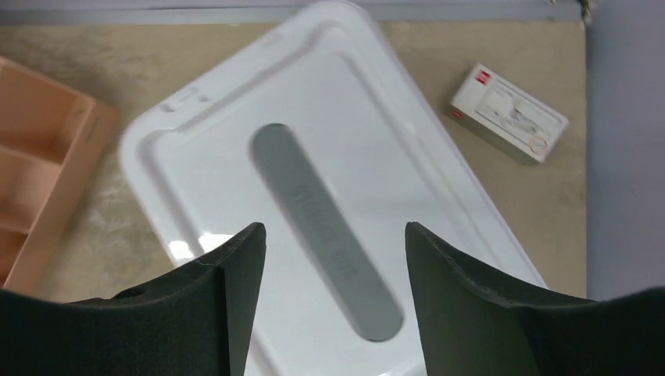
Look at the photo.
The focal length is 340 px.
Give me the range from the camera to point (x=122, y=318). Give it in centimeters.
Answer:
roughly 5.1 centimeters
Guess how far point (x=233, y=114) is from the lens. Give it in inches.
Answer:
roughly 9.5 inches
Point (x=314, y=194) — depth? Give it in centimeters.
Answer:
roughly 23.4 centimeters
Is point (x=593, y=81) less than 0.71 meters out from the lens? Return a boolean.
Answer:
true
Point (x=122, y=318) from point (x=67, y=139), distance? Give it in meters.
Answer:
roughly 0.473 meters
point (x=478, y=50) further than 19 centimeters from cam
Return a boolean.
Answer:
true
